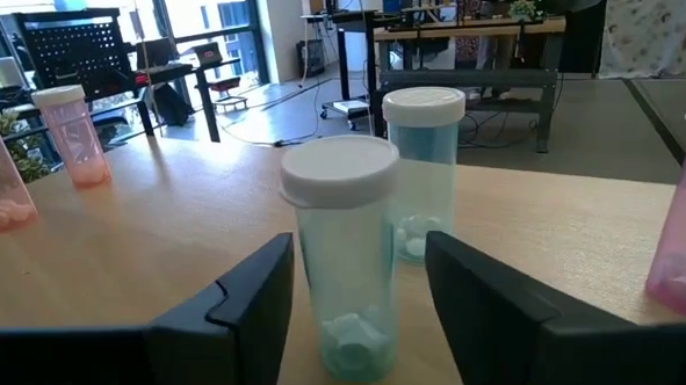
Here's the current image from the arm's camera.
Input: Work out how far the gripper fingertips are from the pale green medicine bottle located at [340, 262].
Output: 2.6 centimetres
